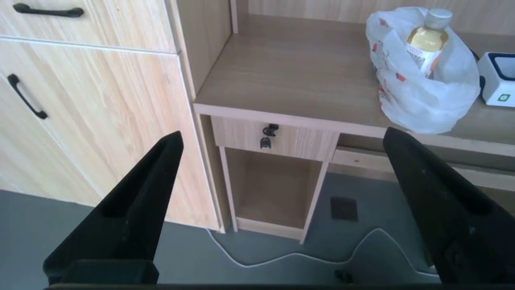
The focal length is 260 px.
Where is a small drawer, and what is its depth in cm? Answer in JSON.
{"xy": [298, 142], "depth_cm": 60.6}
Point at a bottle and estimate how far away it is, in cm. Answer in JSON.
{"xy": [428, 39], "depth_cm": 47.3}
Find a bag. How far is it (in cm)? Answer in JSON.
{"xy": [424, 103], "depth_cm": 46.9}
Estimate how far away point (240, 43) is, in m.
0.714
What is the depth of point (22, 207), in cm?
110.5
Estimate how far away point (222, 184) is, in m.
0.853
